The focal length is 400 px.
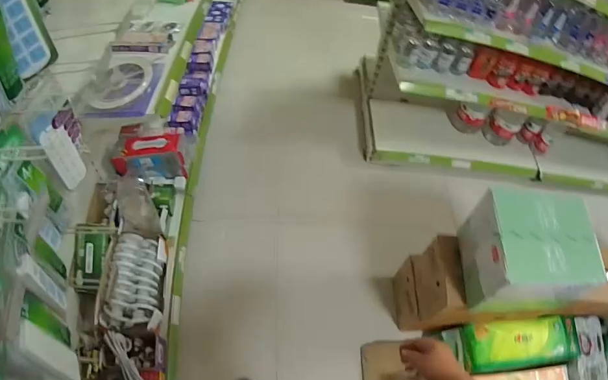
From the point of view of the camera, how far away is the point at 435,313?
1.09m

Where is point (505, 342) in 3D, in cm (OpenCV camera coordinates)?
(68.2, 50.7, 115.5)

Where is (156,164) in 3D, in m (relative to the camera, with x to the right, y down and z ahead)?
(-0.571, -0.111, 1.473)

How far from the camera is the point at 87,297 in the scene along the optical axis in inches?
50.39

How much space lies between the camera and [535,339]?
1165mm

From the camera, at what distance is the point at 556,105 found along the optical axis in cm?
138.3

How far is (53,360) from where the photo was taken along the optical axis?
24.63 inches

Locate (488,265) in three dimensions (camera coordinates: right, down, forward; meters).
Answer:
(0.470, 0.184, 0.926)

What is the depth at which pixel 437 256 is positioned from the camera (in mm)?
1118

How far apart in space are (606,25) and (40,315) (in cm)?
188.3

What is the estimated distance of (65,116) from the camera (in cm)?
93.4

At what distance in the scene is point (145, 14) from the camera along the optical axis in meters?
1.48

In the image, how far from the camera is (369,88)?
190.7 cm
